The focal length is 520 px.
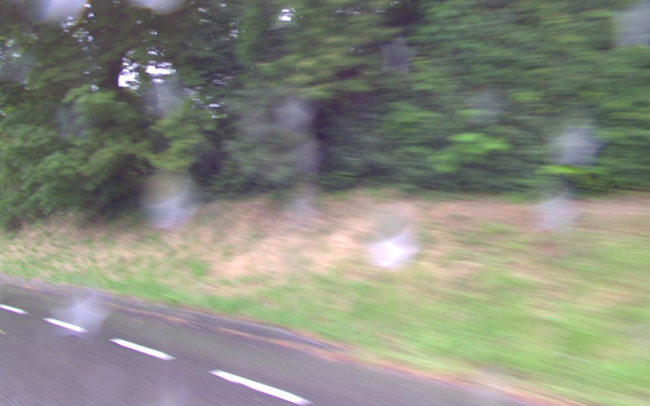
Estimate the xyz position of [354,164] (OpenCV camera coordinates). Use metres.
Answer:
(0.51, -0.67, 9.38)

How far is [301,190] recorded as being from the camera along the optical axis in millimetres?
9672

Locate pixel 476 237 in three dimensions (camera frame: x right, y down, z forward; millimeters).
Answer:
(2007, 450, 7100)

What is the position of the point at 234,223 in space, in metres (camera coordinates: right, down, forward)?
(-1.83, 0.40, 10.54)

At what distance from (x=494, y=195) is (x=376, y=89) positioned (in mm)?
2598

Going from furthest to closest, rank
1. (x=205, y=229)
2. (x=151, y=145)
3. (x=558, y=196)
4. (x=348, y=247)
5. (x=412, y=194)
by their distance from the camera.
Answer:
(x=151, y=145) → (x=205, y=229) → (x=412, y=194) → (x=348, y=247) → (x=558, y=196)

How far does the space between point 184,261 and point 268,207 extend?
6.37 ft

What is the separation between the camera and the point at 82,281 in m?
10.1

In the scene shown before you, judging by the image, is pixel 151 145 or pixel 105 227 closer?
pixel 151 145

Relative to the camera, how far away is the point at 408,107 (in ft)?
27.0

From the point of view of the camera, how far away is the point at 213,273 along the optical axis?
29.3 feet

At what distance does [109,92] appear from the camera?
35.0 feet

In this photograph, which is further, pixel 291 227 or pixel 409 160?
pixel 291 227

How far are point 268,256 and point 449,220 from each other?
118 inches

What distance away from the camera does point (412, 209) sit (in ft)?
27.1

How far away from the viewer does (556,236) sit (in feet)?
21.9

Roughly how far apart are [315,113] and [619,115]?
4879 mm

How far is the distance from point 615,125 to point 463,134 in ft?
6.43

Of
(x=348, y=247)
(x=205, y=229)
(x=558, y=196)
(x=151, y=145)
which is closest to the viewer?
(x=558, y=196)

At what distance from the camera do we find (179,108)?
11.2m

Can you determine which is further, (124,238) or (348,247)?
(124,238)

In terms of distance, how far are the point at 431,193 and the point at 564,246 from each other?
2.35 m

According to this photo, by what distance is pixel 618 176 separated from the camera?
6.80m
